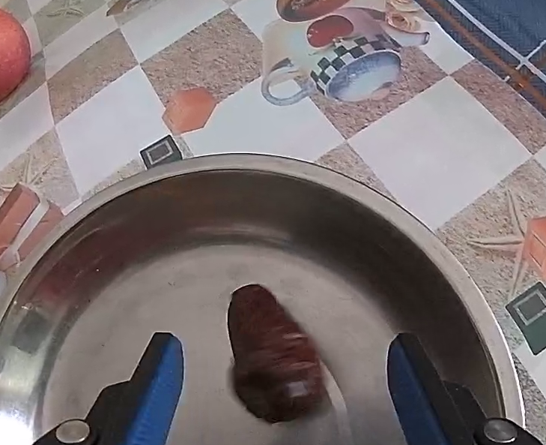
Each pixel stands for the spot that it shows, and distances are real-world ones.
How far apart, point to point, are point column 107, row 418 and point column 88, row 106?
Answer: 9 in
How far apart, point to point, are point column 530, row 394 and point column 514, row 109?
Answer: 5 in
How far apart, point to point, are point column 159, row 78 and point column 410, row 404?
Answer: 9 in
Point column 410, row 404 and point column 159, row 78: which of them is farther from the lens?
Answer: point column 159, row 78
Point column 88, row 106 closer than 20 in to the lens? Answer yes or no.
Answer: yes
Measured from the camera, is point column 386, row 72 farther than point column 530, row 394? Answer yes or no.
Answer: yes
